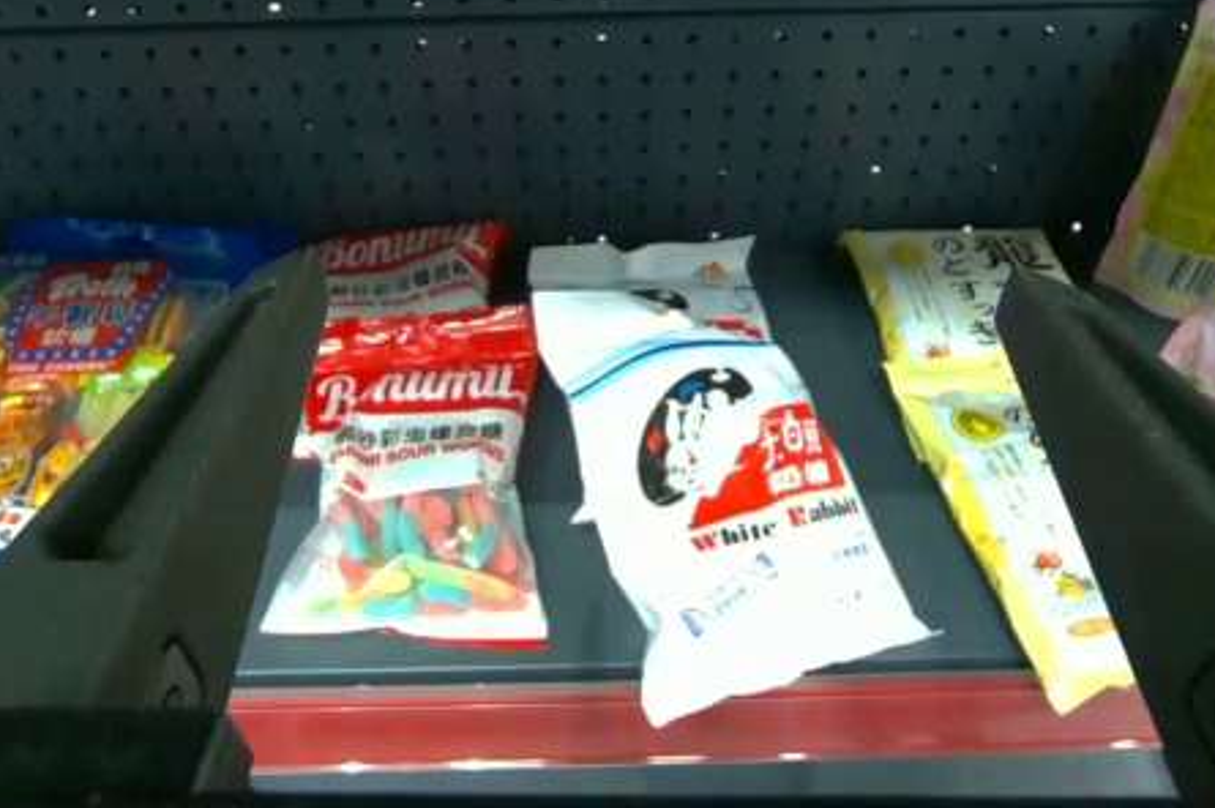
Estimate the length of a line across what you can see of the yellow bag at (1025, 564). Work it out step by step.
Physical size ≈ 18.0 cm
Endpoints: (948, 374), (1082, 702)
Size in the image = √((1082 − 948)² + (702 − 374)²) = 354 px
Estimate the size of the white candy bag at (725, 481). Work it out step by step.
Physical size ≈ 18.1 cm
Endpoints: (669, 309), (790, 680)
Size in the image = √((790 − 669)² + (680 − 309)²) = 390 px
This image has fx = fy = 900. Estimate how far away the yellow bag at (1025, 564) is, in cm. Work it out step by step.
Depth = focal length × physical size ÷ size in the image = 900 × 18.0 ÷ 354 = 45.8 cm
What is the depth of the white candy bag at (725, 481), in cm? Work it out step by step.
Depth = focal length × physical size ÷ size in the image = 900 × 18.1 ÷ 390 = 41.8 cm
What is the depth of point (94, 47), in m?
0.486
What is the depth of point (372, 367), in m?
0.477
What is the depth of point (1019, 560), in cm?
42.0
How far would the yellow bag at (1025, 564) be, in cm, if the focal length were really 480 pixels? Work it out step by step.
Depth = focal length × physical size ÷ size in the image = 480 × 18.0 ÷ 354 = 24.4 cm
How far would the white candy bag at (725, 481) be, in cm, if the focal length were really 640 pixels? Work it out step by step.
Depth = focal length × physical size ÷ size in the image = 640 × 18.1 ÷ 390 = 29.7 cm
